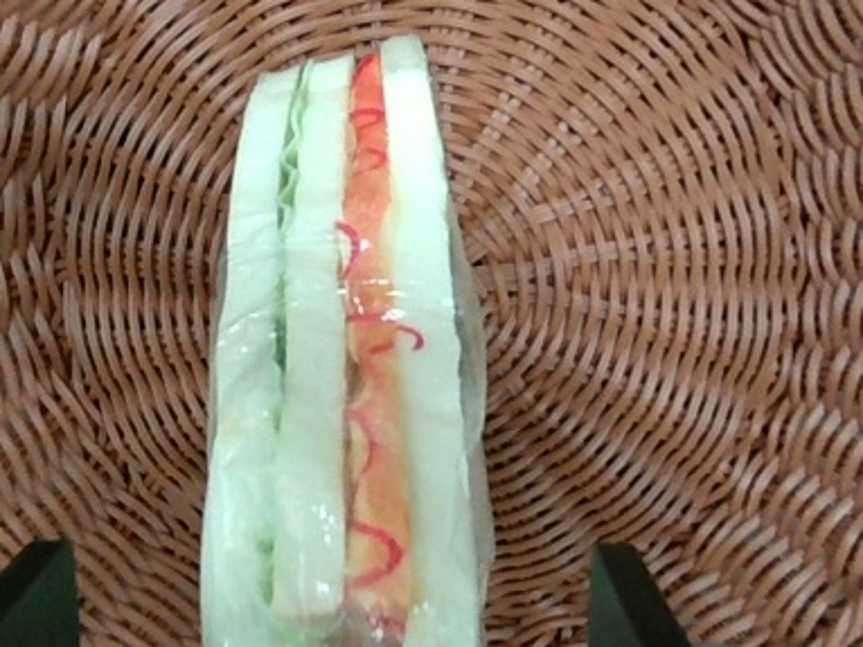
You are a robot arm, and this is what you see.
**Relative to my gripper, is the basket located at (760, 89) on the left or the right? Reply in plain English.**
The basket? right.

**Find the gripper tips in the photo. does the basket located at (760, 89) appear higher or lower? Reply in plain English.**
The basket located at (760, 89) is higher in the photo.

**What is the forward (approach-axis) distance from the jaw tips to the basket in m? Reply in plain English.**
That'd be 0.090 m.

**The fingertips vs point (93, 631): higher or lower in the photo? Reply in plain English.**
In the photo, the fingertips appear higher than point (93, 631).

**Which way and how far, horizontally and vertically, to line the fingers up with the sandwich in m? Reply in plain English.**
Correction is 0.000 m to the right and 0.027 m up.

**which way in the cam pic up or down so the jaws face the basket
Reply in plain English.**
It has to go up to point at the basket.

